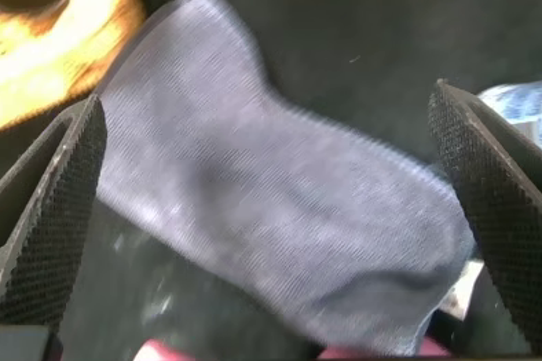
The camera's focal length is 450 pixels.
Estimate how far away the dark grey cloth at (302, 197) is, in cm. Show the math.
True size ≈ 16.8 cm
Opposite edges: (118, 68), (443, 296)
Size in pixels = √((443 - 118)² + (296 - 68)²) = 397 px
Depth = focal length × true size / size in pixels = 450 × 16.8 / 397 = 19.0 cm
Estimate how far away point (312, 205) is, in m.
0.187
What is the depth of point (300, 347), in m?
0.208
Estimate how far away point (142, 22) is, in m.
0.211
